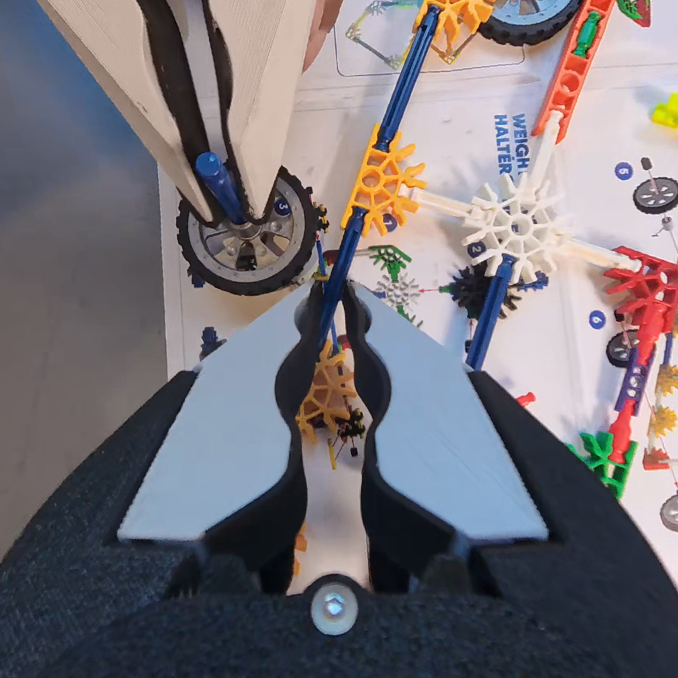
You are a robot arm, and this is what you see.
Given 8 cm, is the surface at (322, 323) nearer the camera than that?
no
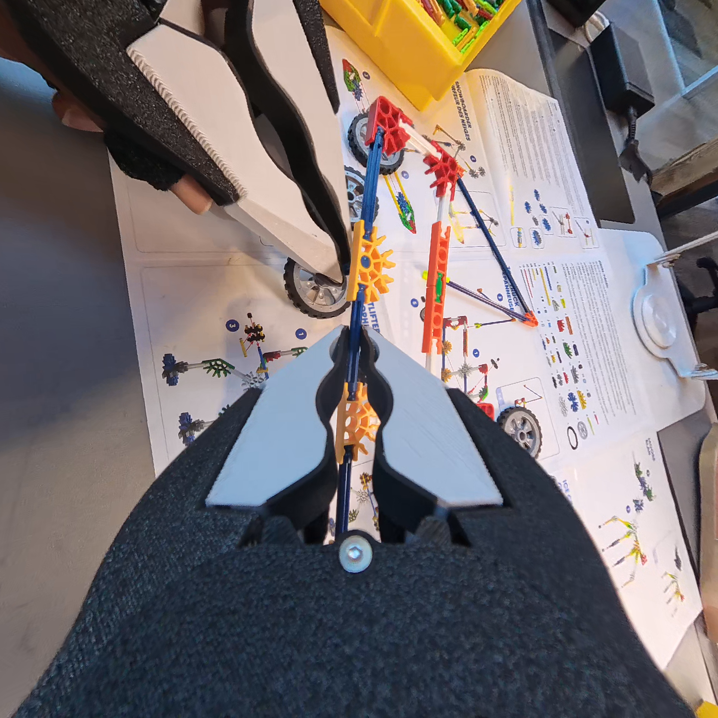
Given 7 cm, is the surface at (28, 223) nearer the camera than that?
no
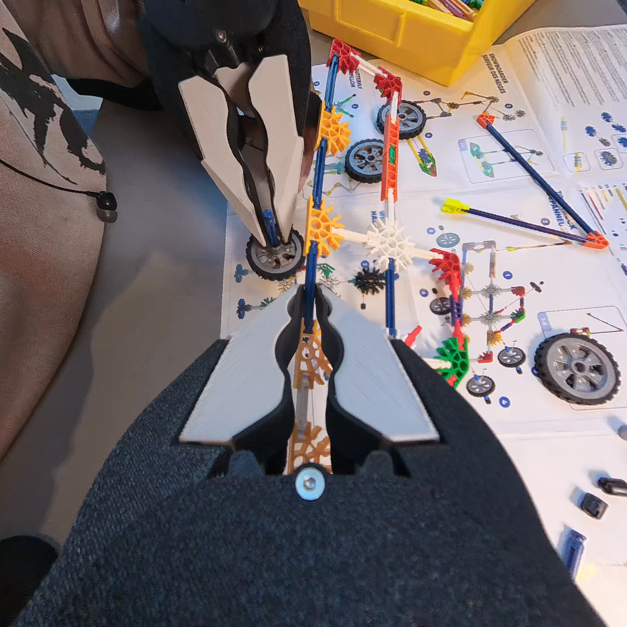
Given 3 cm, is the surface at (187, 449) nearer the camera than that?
no
